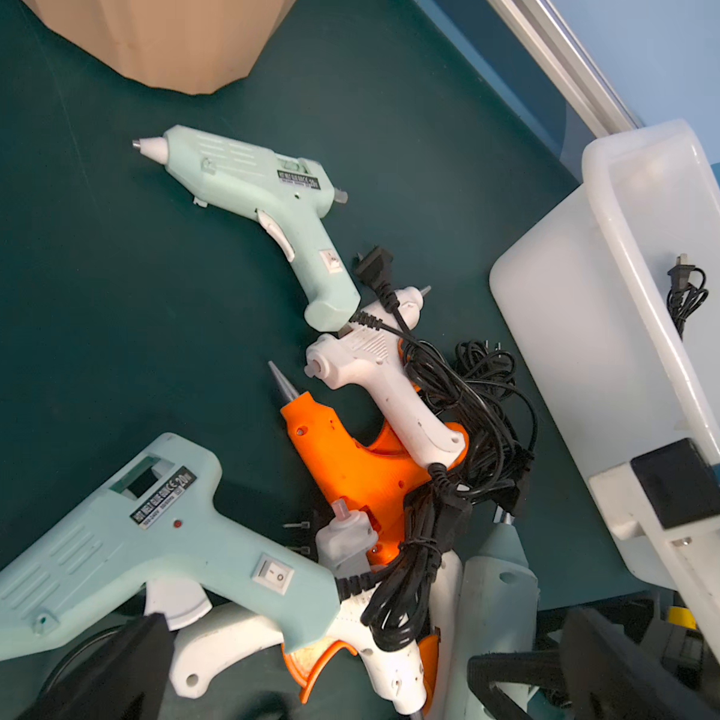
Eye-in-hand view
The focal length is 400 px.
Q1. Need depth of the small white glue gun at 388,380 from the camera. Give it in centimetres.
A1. 23.5 cm

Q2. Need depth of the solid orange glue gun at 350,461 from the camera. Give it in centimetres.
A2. 22.2 cm

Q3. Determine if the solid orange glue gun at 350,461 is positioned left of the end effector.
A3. yep

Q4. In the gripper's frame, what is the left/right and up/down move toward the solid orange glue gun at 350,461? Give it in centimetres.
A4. 1.1 cm to the left; 4.5 cm down

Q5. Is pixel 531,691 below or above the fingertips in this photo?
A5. below

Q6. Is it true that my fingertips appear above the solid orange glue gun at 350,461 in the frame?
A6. nope

